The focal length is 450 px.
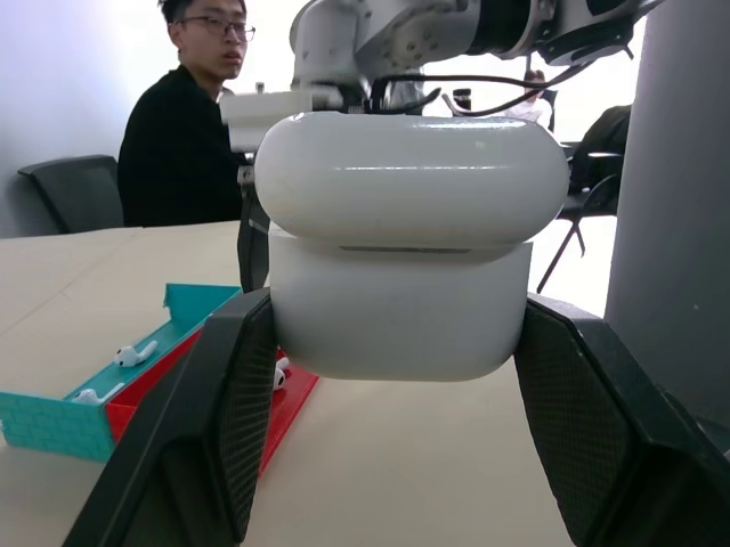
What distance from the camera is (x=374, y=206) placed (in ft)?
0.238

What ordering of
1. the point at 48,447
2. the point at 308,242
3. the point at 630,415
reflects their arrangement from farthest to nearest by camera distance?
the point at 48,447 → the point at 308,242 → the point at 630,415

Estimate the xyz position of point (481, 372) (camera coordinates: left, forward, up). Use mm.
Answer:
(-23, 88, -19)

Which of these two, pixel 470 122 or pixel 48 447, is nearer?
pixel 470 122

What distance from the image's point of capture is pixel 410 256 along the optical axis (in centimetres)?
8.1

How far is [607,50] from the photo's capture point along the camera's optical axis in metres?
0.279

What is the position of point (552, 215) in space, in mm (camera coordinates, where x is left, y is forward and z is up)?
(-31, 74, 10)

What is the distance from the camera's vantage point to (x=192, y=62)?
967 millimetres

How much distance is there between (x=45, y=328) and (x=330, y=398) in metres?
0.317

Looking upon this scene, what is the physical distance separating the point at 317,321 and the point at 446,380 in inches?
1.09

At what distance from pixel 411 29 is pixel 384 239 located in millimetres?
259

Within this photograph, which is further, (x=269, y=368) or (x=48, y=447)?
(x=48, y=447)

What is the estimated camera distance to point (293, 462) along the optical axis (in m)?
0.243

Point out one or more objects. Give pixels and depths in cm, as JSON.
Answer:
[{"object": "case", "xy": [411, 244], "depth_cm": 7.7}]

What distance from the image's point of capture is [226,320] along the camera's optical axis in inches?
3.12

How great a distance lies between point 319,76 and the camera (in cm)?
28.9

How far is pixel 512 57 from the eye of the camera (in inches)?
12.39
